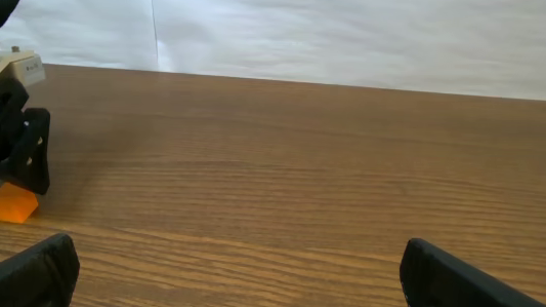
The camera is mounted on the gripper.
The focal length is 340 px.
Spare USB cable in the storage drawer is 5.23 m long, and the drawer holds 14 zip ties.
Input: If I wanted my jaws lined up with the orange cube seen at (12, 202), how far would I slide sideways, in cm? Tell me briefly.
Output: Maybe 21.3 centimeters to the left.
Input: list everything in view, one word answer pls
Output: Tabletop, sheet, orange block, black gripper fingers, and black and beige hardware at the left; one word can't cover it.
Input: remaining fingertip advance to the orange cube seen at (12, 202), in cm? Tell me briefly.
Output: Roughly 17.4 centimeters ahead of the tips.
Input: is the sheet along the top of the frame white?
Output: Yes, it's white.
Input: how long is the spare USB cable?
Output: The spare USB cable is 5.23 m long.
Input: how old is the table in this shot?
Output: Can't tell from the photo.
